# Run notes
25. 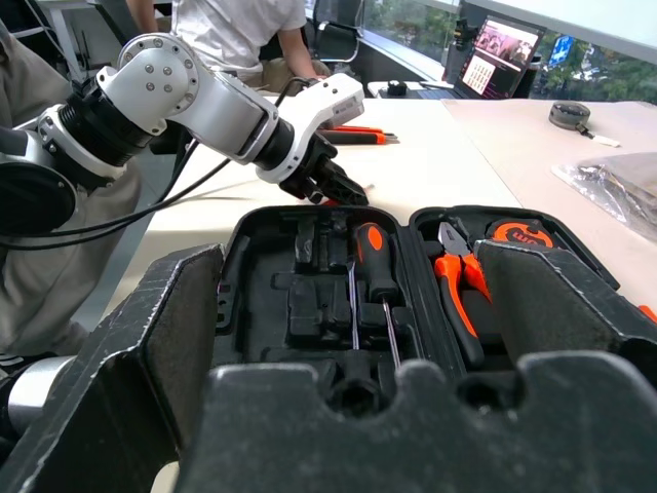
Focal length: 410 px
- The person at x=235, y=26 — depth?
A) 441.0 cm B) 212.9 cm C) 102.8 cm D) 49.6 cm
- C) 102.8 cm
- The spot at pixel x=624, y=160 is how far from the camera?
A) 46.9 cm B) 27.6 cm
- A) 46.9 cm
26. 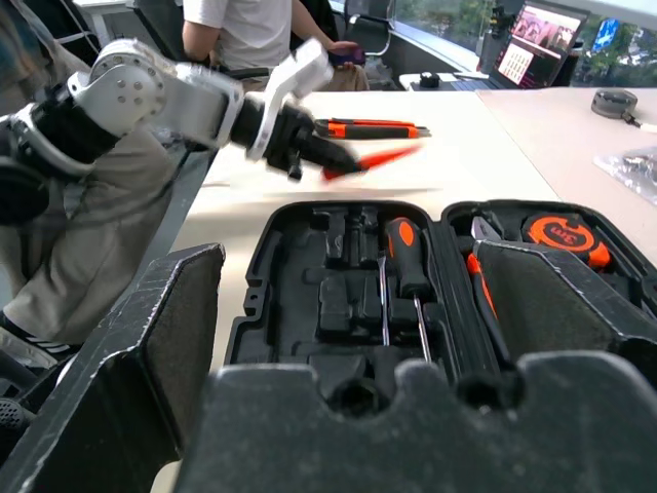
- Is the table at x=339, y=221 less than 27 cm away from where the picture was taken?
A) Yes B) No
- B) No
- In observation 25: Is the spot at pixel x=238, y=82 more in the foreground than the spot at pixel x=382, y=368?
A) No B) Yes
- A) No
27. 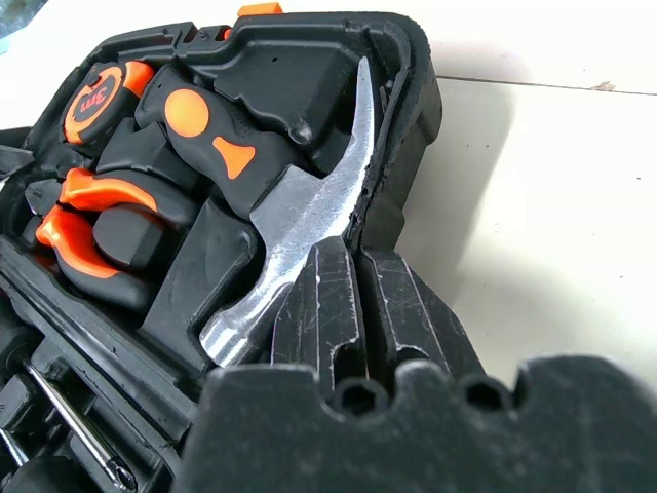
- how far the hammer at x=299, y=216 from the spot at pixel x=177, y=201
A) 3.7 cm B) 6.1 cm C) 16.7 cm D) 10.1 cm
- B) 6.1 cm
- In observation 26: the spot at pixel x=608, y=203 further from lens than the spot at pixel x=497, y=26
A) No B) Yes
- A) No
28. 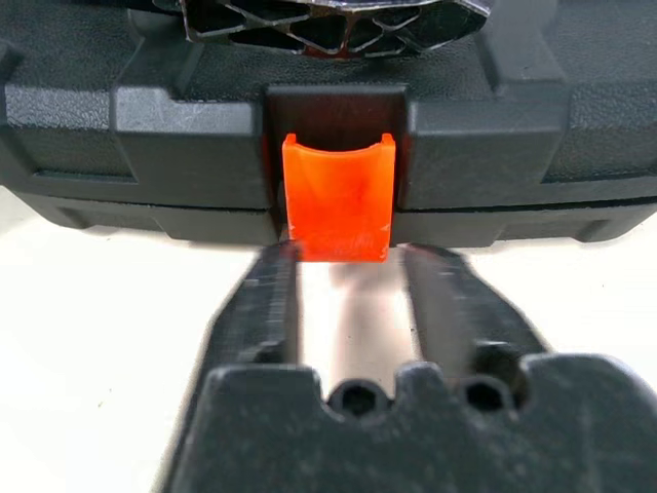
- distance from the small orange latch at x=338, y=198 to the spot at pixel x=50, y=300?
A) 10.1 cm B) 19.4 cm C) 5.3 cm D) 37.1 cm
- A) 10.1 cm
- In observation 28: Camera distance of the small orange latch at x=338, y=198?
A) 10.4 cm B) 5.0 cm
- A) 10.4 cm
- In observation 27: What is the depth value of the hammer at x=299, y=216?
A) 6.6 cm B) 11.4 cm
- B) 11.4 cm
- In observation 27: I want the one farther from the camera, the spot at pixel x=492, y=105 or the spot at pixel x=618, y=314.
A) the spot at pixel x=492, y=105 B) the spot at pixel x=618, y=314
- A) the spot at pixel x=492, y=105
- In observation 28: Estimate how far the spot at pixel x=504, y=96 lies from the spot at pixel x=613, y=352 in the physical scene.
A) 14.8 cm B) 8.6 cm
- B) 8.6 cm
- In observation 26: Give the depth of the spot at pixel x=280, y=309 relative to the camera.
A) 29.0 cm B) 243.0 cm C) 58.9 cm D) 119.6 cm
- A) 29.0 cm
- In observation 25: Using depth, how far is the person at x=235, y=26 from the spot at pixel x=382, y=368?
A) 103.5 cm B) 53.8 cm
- A) 103.5 cm
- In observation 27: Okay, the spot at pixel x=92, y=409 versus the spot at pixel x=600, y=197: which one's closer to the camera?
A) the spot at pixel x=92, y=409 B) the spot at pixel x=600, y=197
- B) the spot at pixel x=600, y=197
